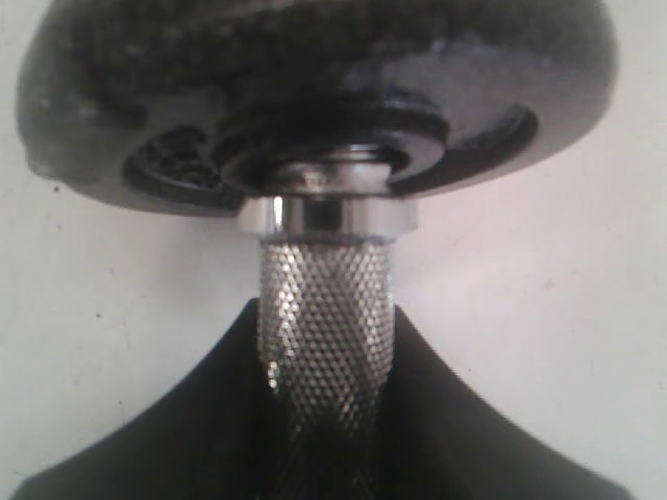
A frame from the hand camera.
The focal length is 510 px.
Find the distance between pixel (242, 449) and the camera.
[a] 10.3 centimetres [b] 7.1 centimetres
[b] 7.1 centimetres

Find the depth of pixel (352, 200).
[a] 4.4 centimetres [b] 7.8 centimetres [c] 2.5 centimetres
[b] 7.8 centimetres

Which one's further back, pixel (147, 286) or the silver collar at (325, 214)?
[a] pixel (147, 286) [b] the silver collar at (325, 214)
[a] pixel (147, 286)

